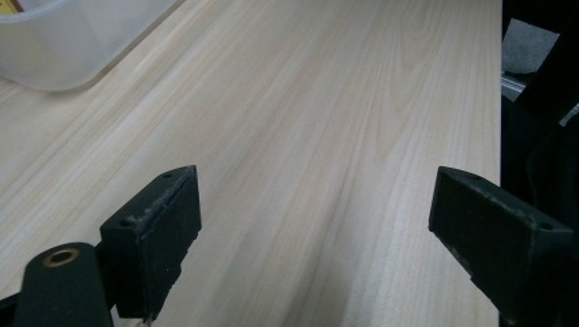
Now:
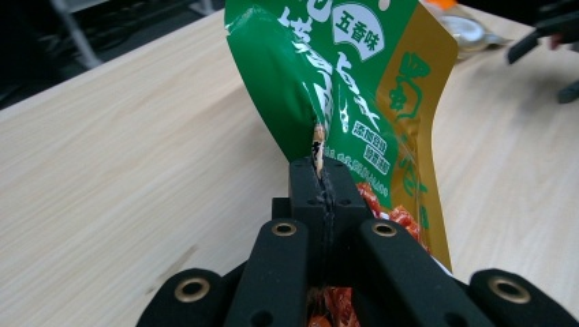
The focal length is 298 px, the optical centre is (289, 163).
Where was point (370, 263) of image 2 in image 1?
on the gripper
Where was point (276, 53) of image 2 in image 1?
out of view
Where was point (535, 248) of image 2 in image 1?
[406, 166]
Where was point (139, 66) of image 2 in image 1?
out of view
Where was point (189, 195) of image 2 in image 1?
out of view
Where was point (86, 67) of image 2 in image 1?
out of view
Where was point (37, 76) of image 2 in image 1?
out of view
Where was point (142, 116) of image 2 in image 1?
out of view
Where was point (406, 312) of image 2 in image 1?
on the gripper
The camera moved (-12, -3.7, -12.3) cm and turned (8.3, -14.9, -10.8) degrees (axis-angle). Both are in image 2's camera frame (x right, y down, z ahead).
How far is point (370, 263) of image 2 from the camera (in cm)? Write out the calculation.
In image 1: it moves with the camera, so can't triangulate
Depth by eye: about 6.5 cm
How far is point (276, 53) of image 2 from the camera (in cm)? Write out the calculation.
In image 1: out of view, so can't triangulate
Depth by eye: about 11.6 cm
